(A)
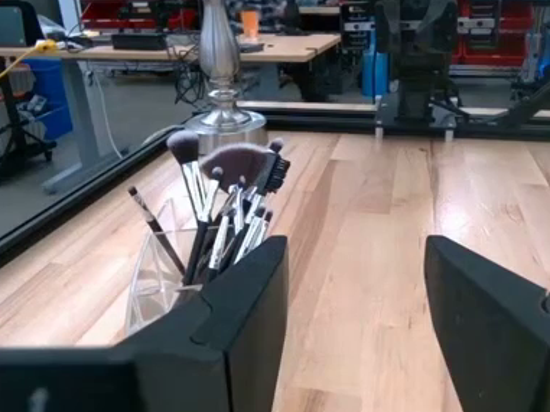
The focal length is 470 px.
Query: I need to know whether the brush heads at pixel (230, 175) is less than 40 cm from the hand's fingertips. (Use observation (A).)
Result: yes
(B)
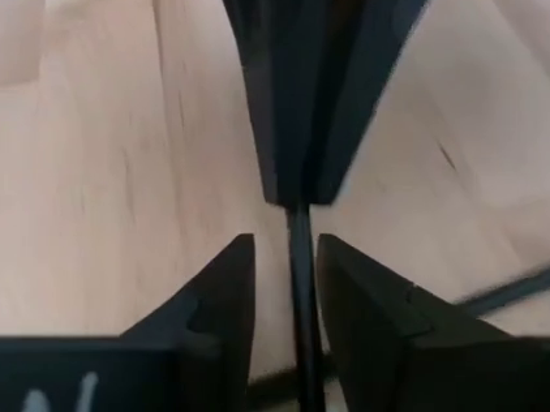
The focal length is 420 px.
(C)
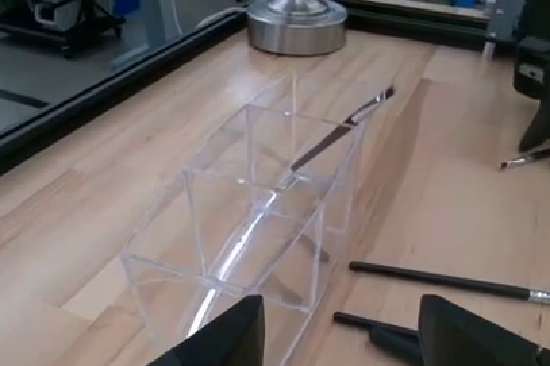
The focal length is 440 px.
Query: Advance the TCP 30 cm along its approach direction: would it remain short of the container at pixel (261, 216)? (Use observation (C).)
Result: no
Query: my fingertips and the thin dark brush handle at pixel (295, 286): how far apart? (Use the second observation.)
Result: The gap between the jaw tips and the thin dark brush handle at pixel (295, 286) is about 0.9 cm.
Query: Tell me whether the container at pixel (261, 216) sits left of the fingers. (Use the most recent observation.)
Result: yes
